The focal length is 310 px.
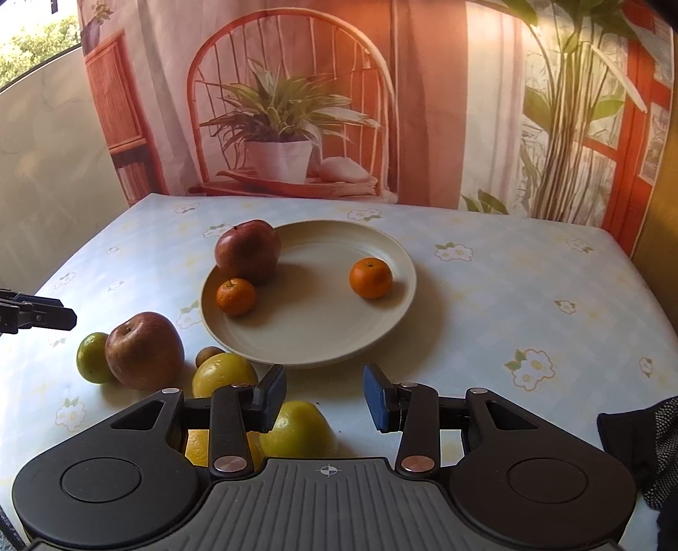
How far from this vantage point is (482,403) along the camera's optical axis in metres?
0.079

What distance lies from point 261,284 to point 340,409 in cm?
15.5

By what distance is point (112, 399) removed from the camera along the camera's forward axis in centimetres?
21.3

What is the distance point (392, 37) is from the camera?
1.214 ft

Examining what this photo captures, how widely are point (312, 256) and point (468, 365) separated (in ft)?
0.636

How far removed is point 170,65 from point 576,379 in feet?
2.552

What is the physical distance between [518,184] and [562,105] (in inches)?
6.50

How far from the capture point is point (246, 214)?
452mm

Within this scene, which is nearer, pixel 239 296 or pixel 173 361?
pixel 173 361

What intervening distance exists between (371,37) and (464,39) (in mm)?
137

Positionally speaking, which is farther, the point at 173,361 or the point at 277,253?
the point at 277,253

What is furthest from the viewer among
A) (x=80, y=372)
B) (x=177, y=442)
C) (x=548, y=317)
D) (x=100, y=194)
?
(x=100, y=194)

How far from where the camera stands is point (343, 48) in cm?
40.1

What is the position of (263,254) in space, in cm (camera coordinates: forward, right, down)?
(28.7, -6.9, -1.9)

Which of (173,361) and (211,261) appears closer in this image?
(173,361)

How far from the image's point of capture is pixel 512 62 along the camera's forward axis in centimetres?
34.2

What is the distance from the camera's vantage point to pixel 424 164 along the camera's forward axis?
50.0 centimetres

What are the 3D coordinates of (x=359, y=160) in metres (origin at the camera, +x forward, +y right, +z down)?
(0.518, 0.035, -0.196)

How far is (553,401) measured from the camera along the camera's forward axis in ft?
0.619

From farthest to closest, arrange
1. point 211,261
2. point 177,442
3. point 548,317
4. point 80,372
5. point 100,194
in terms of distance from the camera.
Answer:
1. point 100,194
2. point 211,261
3. point 548,317
4. point 80,372
5. point 177,442

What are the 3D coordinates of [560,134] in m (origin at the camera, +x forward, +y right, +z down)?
(0.379, 0.352, -0.230)

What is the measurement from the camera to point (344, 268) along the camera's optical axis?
0.321 meters

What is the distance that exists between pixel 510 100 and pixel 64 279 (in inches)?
29.62
